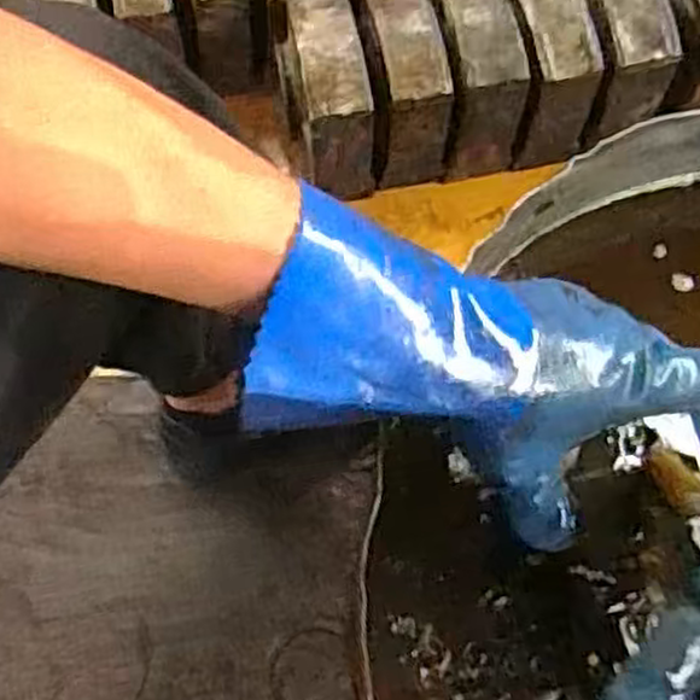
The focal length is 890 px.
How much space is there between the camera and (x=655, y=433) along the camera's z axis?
0.436 metres

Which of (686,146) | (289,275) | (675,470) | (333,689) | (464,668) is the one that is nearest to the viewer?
(289,275)

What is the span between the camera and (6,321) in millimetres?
401

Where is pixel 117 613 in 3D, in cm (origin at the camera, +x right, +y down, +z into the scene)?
(-21.1, 23.9, 81.6)

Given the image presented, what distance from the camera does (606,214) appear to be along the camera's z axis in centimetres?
60.5

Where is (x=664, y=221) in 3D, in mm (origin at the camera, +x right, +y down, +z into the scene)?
(210, -86, 603)

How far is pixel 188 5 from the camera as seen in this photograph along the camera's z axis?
3.018 ft

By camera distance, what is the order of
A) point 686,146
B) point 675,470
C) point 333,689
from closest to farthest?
point 675,470
point 686,146
point 333,689

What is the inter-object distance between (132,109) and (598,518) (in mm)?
321

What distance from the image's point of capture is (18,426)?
43.8cm

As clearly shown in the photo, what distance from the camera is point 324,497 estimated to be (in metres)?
0.832

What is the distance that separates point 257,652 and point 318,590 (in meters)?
0.074

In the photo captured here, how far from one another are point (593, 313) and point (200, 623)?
1.739 feet

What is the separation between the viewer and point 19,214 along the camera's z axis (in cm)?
32.2

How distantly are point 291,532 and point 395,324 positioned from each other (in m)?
0.507

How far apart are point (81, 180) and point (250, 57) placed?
65.4 centimetres

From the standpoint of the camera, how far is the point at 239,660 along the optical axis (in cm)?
79.4

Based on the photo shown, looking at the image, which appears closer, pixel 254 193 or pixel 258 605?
pixel 254 193

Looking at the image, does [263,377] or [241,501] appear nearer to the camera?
[263,377]

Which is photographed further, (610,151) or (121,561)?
(121,561)

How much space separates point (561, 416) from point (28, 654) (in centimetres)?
60.4

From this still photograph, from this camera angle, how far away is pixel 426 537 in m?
0.529

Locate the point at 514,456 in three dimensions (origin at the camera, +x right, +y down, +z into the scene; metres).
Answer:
(0.071, 0.046, 0.396)
